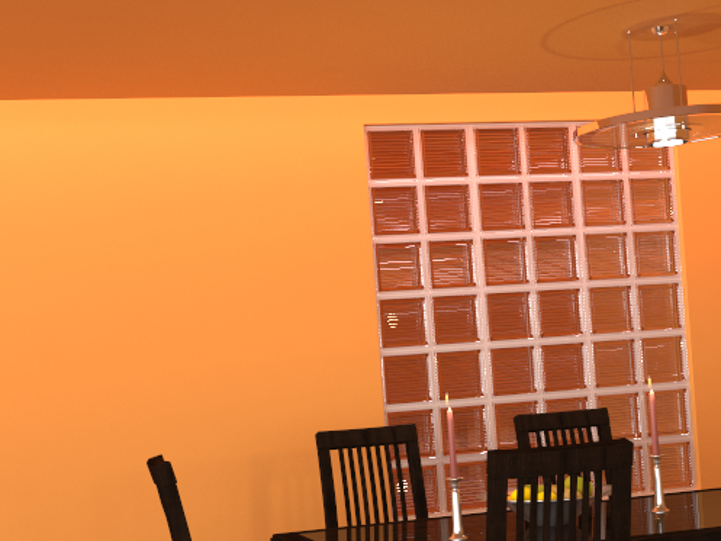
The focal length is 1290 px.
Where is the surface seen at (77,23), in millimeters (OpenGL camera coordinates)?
(-585, 508, -2679)

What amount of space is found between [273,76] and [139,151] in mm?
705

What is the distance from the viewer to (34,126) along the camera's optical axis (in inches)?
147

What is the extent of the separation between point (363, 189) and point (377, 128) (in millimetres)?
201

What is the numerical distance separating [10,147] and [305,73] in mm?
981

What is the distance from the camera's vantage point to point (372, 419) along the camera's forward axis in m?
3.97

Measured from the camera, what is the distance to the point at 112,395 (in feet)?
12.3

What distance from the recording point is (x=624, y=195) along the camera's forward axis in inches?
170

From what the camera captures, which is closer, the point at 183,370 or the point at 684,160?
the point at 183,370

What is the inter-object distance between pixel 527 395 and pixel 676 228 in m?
0.78

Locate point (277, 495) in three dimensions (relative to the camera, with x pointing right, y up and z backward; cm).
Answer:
(-25, -68, -386)

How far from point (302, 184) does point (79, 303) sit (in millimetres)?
774

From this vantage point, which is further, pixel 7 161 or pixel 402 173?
pixel 402 173

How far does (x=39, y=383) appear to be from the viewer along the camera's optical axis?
3.68 meters

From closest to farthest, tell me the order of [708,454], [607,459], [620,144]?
[607,459] < [620,144] < [708,454]

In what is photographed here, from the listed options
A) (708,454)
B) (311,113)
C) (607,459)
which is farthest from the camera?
(708,454)

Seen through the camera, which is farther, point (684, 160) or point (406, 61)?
point (684, 160)

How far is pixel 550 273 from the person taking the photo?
4209 mm

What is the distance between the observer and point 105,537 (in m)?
3.69

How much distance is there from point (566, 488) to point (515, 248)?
1.35 meters

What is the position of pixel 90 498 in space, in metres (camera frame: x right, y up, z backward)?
(-0.79, -0.66, -3.69)

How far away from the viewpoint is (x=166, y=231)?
3.83m

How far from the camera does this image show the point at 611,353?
4245 millimetres
